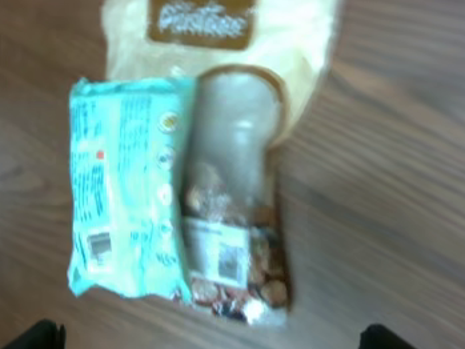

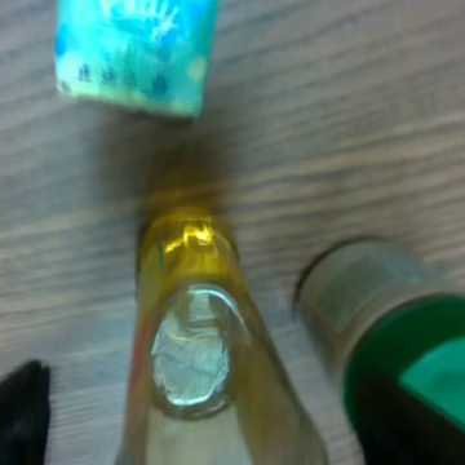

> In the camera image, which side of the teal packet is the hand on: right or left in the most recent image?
right
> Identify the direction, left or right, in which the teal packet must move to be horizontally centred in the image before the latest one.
right
